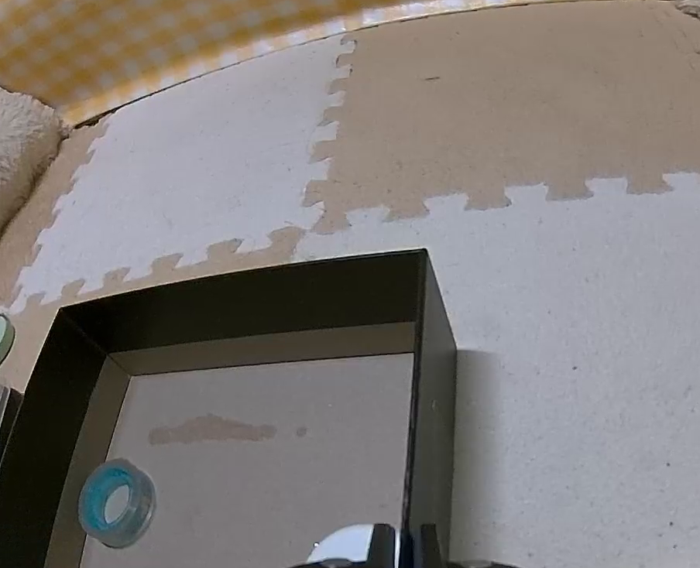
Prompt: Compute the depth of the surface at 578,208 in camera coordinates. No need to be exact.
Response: 30 cm

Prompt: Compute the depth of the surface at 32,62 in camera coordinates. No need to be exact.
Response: 56 cm

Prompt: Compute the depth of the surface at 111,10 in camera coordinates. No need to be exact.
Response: 52 cm

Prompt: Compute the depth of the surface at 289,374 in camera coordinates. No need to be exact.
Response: 28 cm

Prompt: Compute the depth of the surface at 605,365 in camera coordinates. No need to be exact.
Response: 24 cm

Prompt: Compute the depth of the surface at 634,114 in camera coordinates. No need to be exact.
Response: 34 cm

